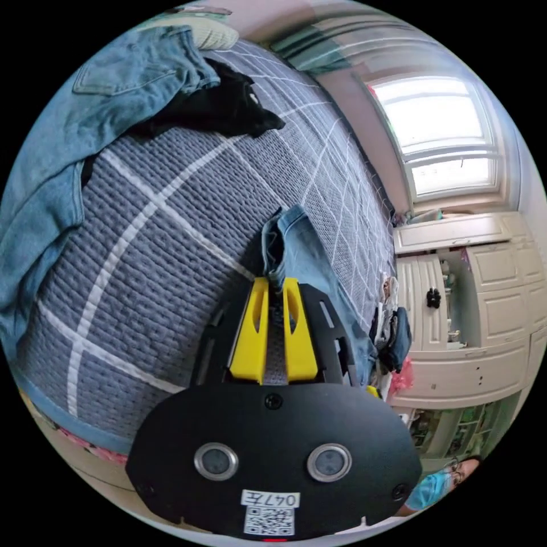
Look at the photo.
Looking through the camera, the point at (x=208, y=270) is about 168 mm away.
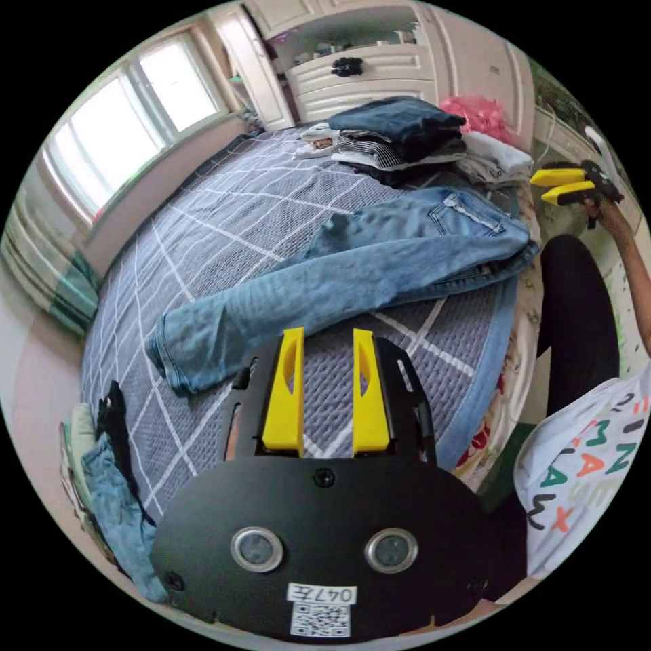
Looking through the camera, the point at (x=329, y=246) is about 300 mm away.
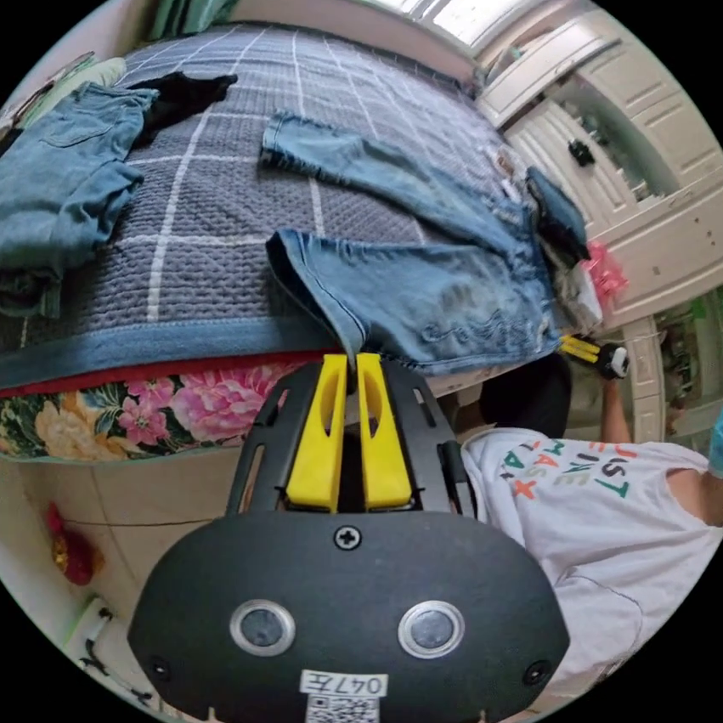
Looking through the camera, the point at (x=194, y=186) is about 193 mm away.
